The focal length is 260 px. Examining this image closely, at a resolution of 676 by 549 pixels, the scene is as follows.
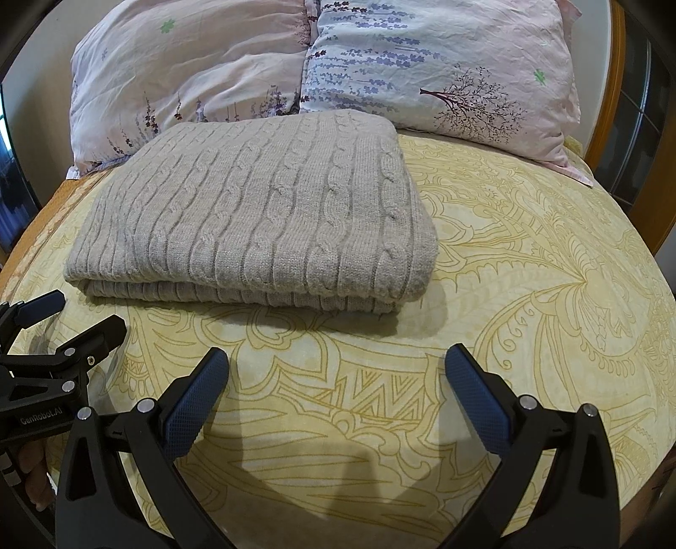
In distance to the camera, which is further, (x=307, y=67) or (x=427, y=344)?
(x=307, y=67)

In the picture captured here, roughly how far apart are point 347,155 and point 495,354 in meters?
0.129

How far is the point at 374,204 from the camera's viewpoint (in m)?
0.109

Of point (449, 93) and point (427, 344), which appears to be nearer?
point (427, 344)

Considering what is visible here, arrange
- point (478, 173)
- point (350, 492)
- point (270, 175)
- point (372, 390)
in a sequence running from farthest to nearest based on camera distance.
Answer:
point (478, 173) > point (270, 175) > point (372, 390) > point (350, 492)

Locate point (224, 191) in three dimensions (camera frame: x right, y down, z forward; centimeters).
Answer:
(-5.8, -4.3, 12.1)

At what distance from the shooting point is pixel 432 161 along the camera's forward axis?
23.5cm

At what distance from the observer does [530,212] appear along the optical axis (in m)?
0.187

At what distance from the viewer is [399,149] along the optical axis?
12.6cm

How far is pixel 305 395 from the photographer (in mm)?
101

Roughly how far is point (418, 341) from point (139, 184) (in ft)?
0.608

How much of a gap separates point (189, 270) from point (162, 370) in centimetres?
5.6

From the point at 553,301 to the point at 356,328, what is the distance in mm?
133

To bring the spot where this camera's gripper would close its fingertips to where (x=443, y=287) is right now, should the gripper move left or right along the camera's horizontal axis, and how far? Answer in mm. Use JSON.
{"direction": "right", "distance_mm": 57}

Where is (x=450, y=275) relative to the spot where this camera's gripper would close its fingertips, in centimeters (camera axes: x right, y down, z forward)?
(6.4, -3.6, 1.1)

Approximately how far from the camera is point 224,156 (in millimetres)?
136

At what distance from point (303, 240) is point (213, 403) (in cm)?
7.6

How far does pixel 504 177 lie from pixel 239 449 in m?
0.316

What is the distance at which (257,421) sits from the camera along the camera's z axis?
0.306 ft

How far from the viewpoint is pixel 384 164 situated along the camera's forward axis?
4.57 inches

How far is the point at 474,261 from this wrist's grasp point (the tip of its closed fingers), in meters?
0.098

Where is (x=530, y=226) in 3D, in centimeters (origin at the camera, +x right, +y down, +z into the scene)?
(16.4, -4.1, 17.6)

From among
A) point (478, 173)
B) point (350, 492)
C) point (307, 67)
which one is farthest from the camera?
point (307, 67)

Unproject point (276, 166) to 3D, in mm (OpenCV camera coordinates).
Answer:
(-33, -58, 129)

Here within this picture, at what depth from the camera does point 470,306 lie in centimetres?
12.5

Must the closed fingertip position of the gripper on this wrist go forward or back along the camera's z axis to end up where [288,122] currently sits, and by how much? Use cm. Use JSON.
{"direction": "forward", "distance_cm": 4.8}
